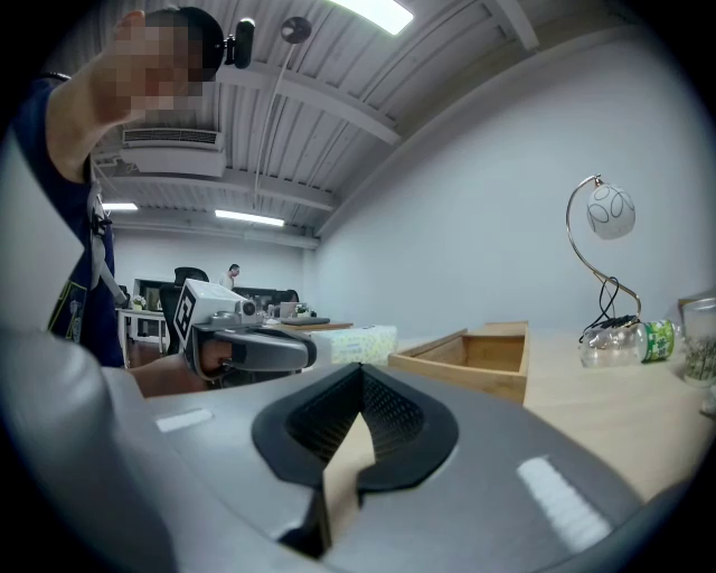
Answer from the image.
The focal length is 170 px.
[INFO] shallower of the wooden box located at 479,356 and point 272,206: the wooden box located at 479,356
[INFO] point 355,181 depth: 7.6 ft
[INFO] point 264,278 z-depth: 12.2 ft
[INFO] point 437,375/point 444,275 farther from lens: point 444,275
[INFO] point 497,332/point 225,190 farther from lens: point 225,190
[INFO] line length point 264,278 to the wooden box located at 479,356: 14.1 ft
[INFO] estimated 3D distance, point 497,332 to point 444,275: 3.8 ft
